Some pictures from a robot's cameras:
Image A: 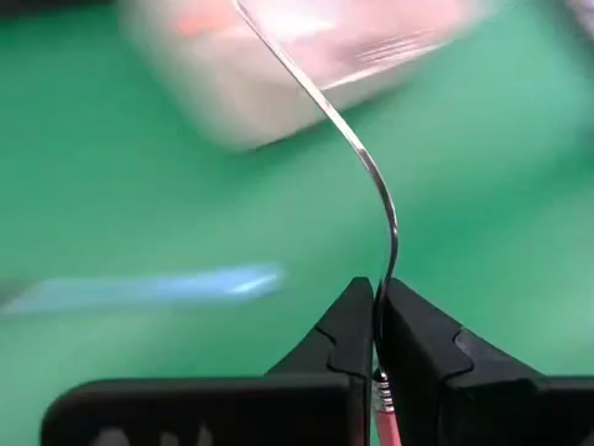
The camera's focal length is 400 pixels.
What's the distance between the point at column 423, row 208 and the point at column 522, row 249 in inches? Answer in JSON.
{"answer_in": 4.1}

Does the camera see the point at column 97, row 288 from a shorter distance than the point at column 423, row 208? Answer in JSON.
{"answer": true}

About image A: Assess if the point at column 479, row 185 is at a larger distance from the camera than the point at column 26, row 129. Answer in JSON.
{"answer": true}

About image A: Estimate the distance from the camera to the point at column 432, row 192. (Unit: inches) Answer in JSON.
{"answer_in": 11.9}

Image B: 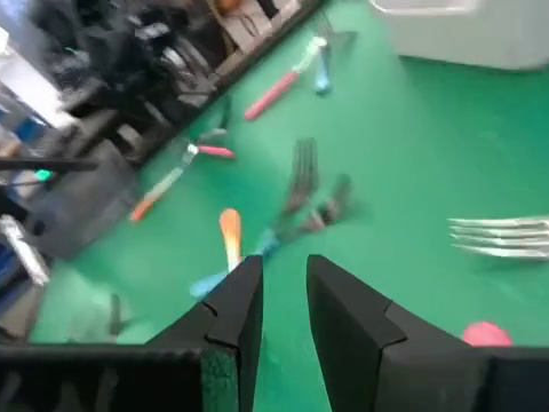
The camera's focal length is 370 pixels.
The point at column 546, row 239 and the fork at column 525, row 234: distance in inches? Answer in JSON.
{"answer_in": 0.4}

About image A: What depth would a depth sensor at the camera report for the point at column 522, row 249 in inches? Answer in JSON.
{"answer_in": 12.6}

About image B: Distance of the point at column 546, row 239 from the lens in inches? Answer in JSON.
{"answer_in": 7.9}

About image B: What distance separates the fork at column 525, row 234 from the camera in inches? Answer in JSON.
{"answer_in": 8.2}

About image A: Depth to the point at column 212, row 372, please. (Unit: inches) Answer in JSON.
{"answer_in": 8.0}

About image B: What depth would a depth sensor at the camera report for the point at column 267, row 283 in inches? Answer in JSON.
{"answer_in": 11.6}

